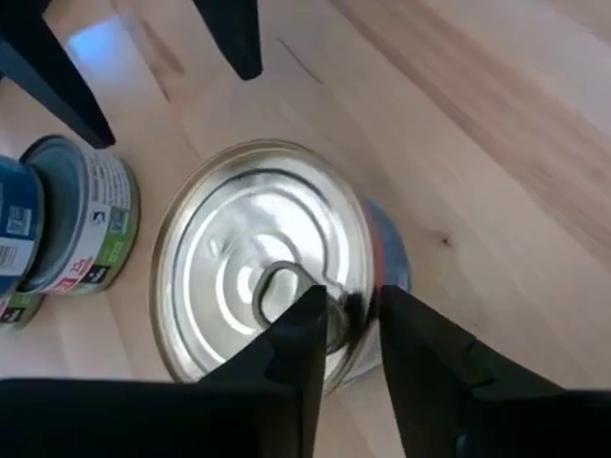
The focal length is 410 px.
Looking at this photo, is pixel <120, 327> farther from the camera than pixel <303, 166>?
yes

Estimate the distance between the camera and pixel <57, 349>.
around 24.4cm

What's the depth of pixel <346, 340> in this frame?
around 10.4cm

What is the distance between the camera and pixel <416, 104>?
around 15.1cm

the depth at pixel <456, 333>?
around 7.6cm

please estimate depth for pixel <456, 375>
around 6.1cm

